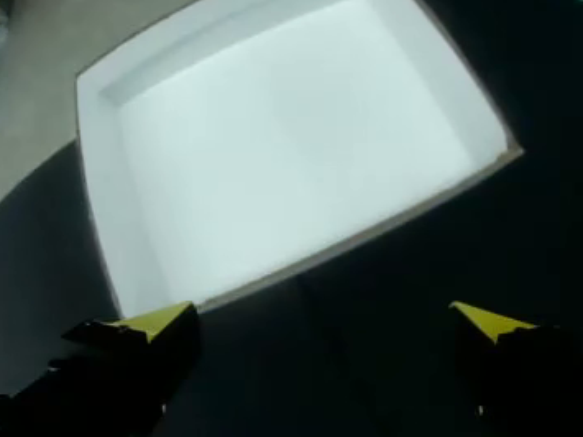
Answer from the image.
Depth of the spot at [424, 337] from the viewer? Answer in centimeters. No need to be exact.
~33cm

At what distance from the camera does the spot at [353, 372] appear? Answer in centimeters. No need to be exact.
~34cm

Give the depth of the spot at [142, 219] relative to the camera. Answer in centimeters. No need to be exact.
~39cm

Estimate the camera's range to the spot at [324, 280]. Answer in centimeters. No need to be exact.
~35cm

